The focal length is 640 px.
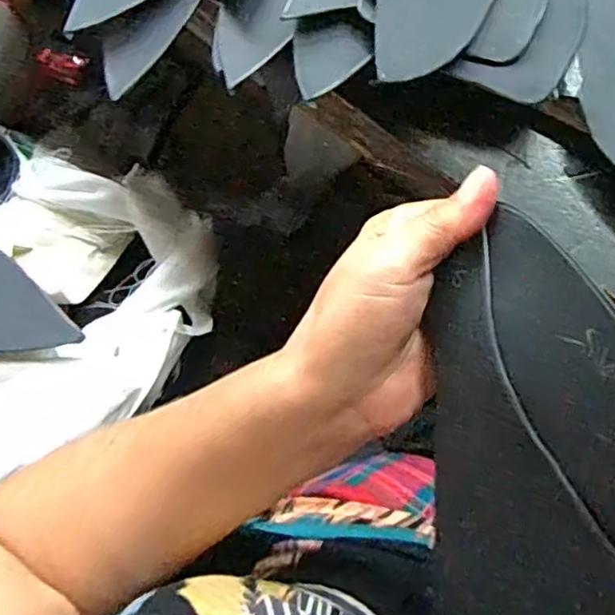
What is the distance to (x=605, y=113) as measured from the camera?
0.30 m

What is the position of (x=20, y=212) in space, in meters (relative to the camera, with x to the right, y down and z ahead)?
(-0.234, -0.087, 0.568)

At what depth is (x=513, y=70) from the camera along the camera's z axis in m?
0.31

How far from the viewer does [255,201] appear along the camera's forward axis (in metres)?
0.62

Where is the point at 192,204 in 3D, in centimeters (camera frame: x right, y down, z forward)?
(-10.0, -10.0, 59.6)

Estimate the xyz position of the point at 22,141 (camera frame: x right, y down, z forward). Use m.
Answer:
(-0.267, -0.167, 0.635)

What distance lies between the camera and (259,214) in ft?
2.04

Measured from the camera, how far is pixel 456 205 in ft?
0.78

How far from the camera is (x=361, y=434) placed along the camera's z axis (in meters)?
0.28

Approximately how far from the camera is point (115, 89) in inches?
14.17

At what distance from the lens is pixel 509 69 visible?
1.015ft

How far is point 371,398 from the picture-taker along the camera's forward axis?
0.878 ft
